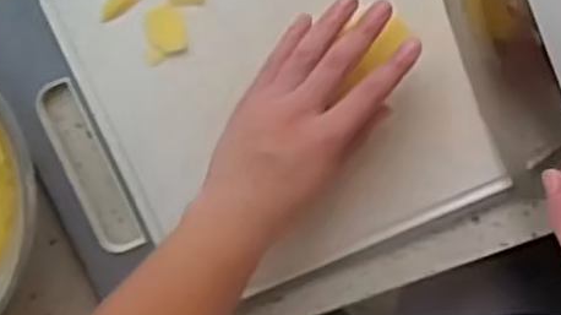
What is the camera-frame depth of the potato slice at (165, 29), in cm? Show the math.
Opposite edges: (166, 3), (166, 55)
Physical size across the view ~ 3.8 cm
Size in pixels = 55 - 3 = 52 px
Focal length ~ 870 px
Distance = focal length * physical size / size in pixels = 870 * 3.8 / 52 = 63.6 cm
